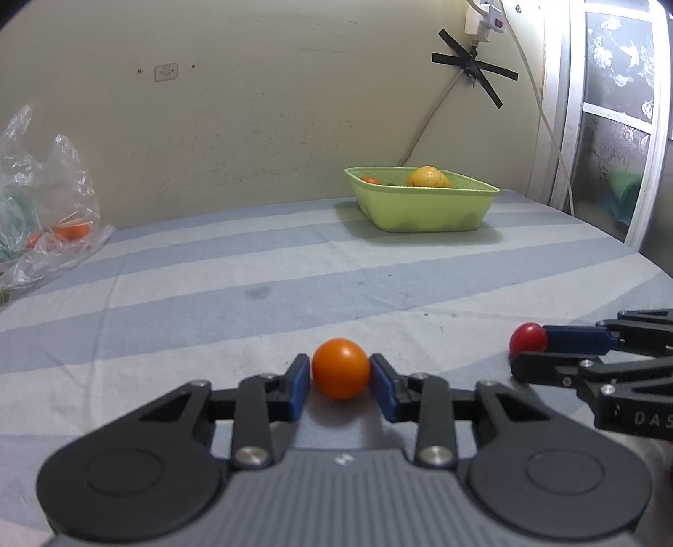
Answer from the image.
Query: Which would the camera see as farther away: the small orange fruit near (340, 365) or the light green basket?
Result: the light green basket
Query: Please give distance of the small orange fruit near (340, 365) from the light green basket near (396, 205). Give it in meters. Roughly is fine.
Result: 0.23 m
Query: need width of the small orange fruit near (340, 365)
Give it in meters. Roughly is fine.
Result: 0.03 m
